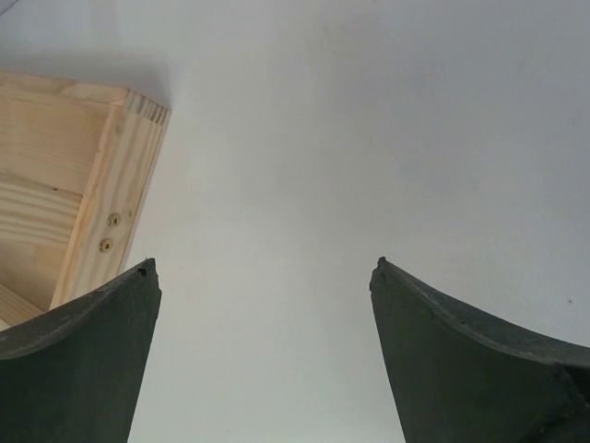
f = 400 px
Of the spot at (422,242) and the spot at (271,125), the more remote from the camera is the spot at (271,125).
In the depth comparison of the spot at (203,274) and the spot at (339,394), the closer one is the spot at (339,394).
As the crow flies, the spot at (203,274) to the spot at (422,242) is 166 millimeters.
The camera sees the spot at (327,165) at a depth of 284 millimeters.
The scene depth at the spot at (208,359) is 300 millimeters.
